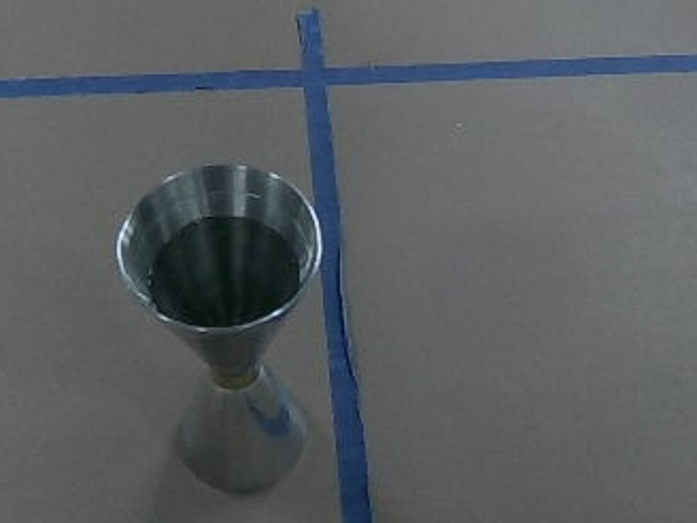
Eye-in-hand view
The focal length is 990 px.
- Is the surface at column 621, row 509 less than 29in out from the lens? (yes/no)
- Yes
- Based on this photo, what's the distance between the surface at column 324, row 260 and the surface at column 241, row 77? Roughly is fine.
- Roughly 4in.
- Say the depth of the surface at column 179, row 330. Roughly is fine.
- Its depth is about 9in.
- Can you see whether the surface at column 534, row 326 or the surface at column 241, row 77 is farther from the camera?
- The surface at column 241, row 77 is the farther one.
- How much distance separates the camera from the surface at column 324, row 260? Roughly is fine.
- That's 15in.
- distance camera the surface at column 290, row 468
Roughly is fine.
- I'd say 13in.
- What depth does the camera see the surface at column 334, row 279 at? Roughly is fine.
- Depth: 15in.
